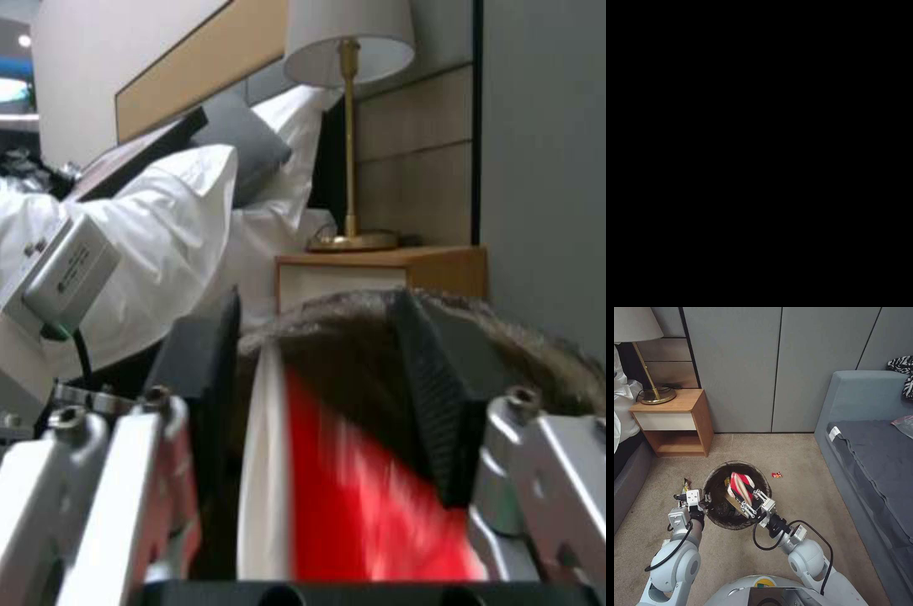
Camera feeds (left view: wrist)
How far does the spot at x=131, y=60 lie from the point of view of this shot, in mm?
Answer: Maybe 2209 millimetres.
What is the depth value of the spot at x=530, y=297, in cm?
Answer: The spot at x=530, y=297 sits about 91.0 centimetres away.
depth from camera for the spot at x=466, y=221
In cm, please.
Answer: Approximately 99.4 centimetres.
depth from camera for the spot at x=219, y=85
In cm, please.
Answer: I'd estimate 167.3 centimetres.
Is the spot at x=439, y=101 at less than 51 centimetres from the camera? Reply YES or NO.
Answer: NO
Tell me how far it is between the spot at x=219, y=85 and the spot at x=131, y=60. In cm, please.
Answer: About 87.4 centimetres.
